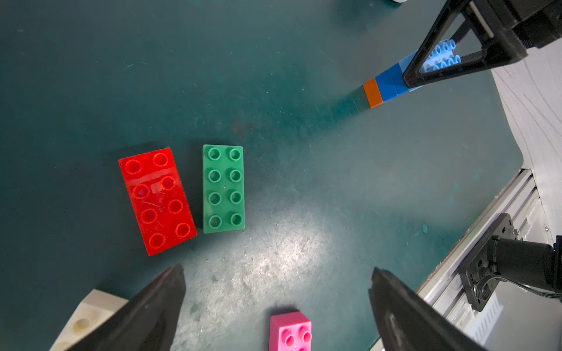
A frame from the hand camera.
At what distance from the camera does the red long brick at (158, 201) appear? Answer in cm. 13.6 centimeters.
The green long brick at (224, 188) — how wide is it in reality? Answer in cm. 3.1 centimeters.
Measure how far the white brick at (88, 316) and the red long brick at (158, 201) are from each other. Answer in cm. 6.8 centimeters.
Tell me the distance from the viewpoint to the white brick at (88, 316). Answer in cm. 11.3 centimeters.
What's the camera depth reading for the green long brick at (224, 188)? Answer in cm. 15.2 centimeters.
